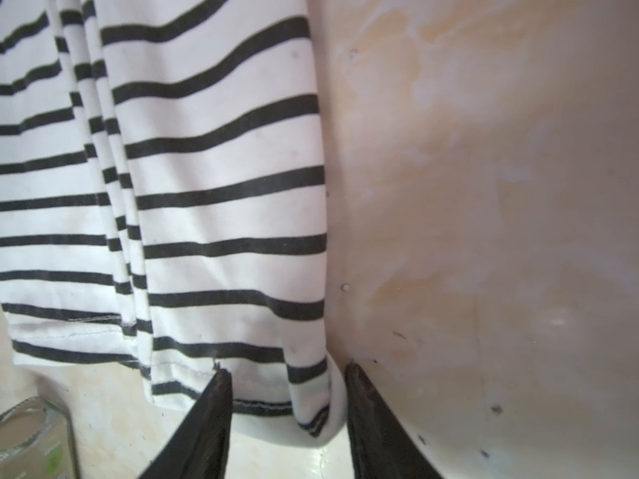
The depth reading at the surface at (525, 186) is 7.4 centimeters.
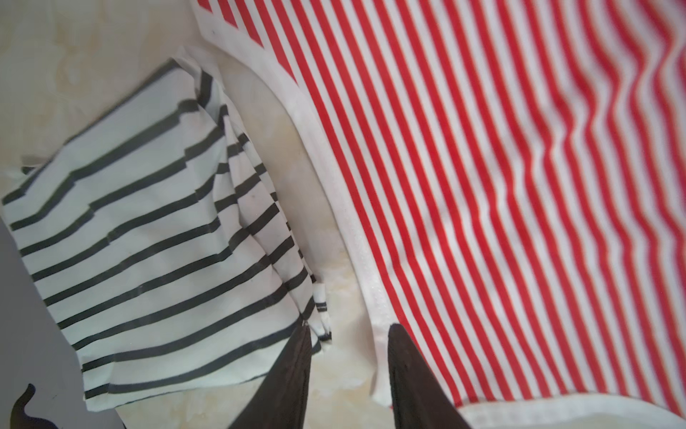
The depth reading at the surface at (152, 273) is 14.2 centimeters.
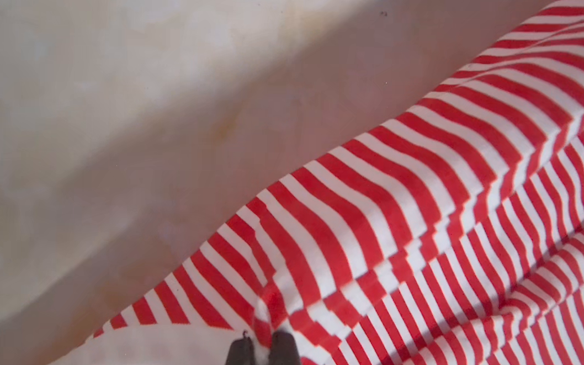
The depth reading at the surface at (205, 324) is 13.6 centimeters.
